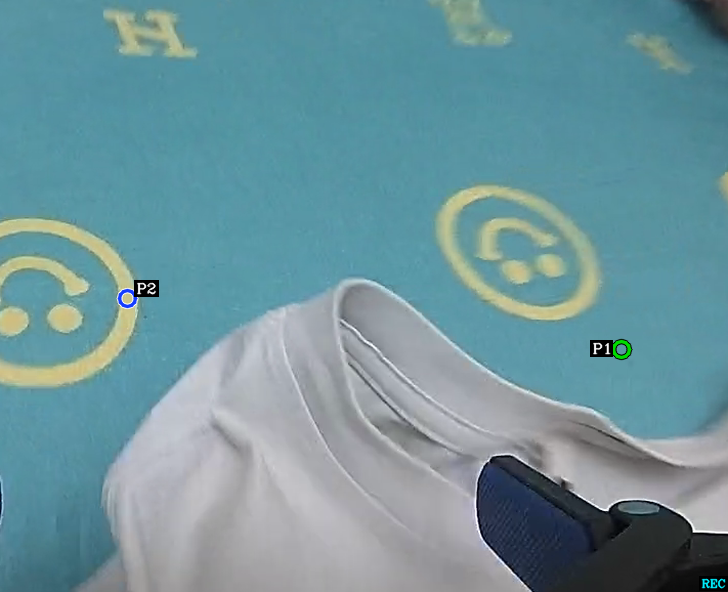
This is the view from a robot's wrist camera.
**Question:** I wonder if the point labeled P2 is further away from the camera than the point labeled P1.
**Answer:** no

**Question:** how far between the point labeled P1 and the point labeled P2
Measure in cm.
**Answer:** 15.2

